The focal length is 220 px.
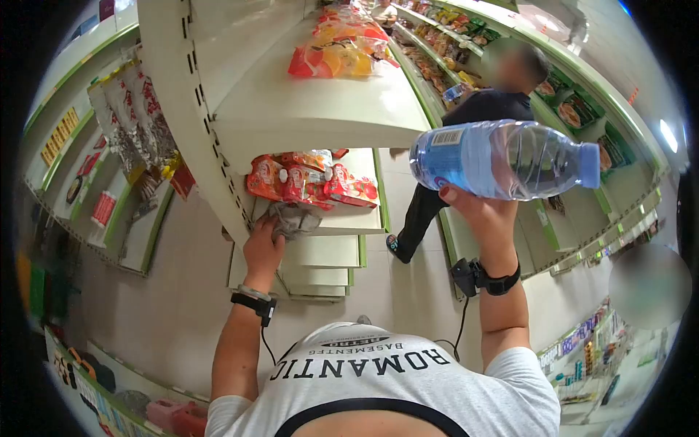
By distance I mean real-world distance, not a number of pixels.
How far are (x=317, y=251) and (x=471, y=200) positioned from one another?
28.46 inches

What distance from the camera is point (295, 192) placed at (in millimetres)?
483

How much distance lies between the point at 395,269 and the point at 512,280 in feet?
4.41

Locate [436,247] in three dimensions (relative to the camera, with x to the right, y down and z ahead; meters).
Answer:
(0.663, 0.228, 1.719)

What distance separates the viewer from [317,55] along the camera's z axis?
0.30m

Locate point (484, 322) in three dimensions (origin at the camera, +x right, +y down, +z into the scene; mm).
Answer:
(232, 184, 316)

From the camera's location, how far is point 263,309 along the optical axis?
0.40 metres

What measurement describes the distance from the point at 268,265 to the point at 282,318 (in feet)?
3.31

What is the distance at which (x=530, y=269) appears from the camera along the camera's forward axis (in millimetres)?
1127

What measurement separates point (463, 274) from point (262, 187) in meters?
0.42

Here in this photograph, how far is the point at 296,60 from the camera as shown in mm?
319

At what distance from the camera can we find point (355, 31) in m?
0.45

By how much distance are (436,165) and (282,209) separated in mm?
405

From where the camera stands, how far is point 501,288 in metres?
0.25

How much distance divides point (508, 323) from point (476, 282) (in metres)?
0.11

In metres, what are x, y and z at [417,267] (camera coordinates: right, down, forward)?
(0.465, 0.357, 1.587)

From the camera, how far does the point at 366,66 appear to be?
1.107ft

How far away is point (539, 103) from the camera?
0.74m
